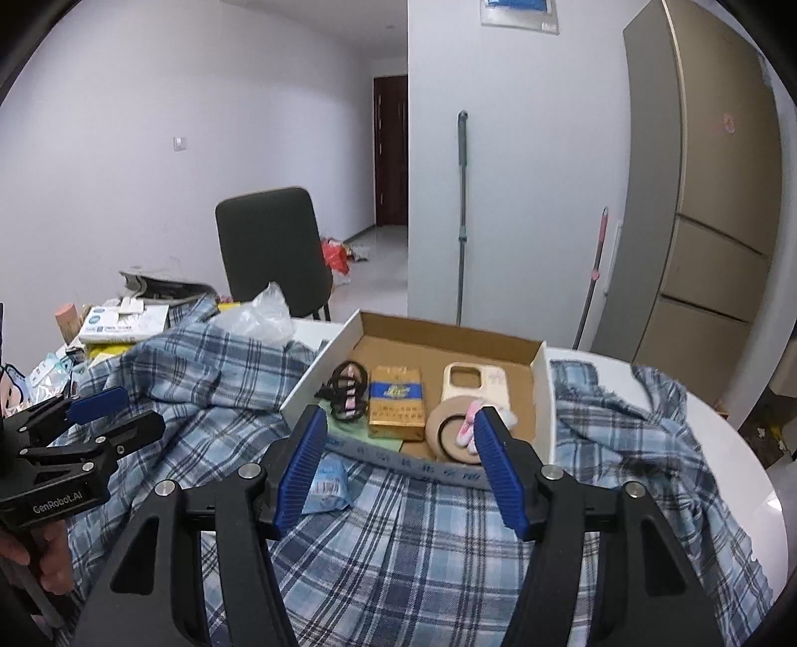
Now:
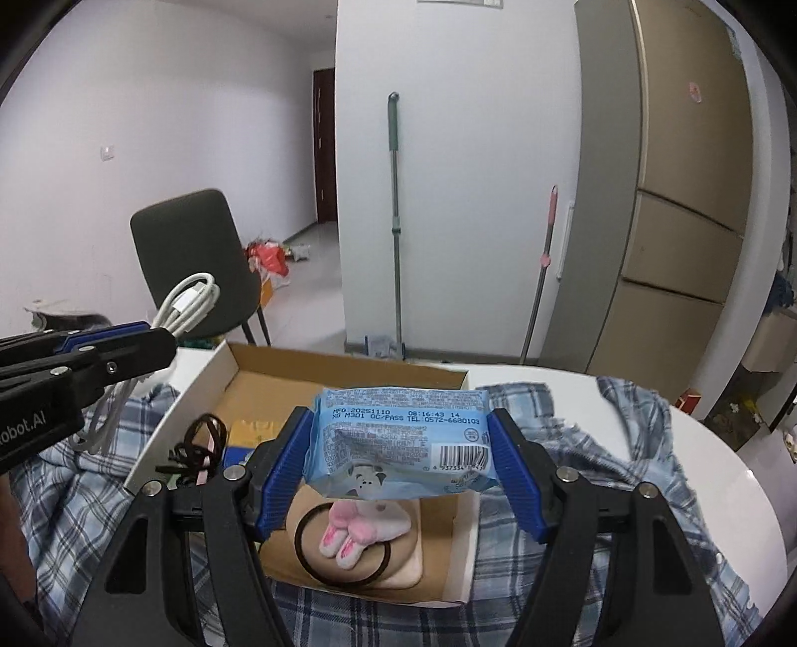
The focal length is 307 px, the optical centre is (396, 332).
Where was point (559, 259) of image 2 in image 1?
[607, 274]
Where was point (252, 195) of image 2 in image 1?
[316, 195]
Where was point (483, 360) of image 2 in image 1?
hidden
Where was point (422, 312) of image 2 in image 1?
[480, 316]
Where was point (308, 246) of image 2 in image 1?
[367, 248]
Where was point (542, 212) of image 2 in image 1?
[594, 230]
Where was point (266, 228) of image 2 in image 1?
[329, 227]
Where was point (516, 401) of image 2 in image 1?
[572, 371]
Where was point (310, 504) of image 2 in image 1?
[446, 414]
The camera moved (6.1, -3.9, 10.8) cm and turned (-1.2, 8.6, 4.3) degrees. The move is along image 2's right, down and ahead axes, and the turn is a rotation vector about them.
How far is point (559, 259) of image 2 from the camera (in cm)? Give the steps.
Match in image 1: (607, 274)
Lens distortion: too large to triangulate
Depth by eye ~ 112.0 cm
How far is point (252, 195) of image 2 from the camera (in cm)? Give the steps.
Match in image 1: (316, 195)
Lens distortion: too large to triangulate
Depth by eye ~ 234.5 cm
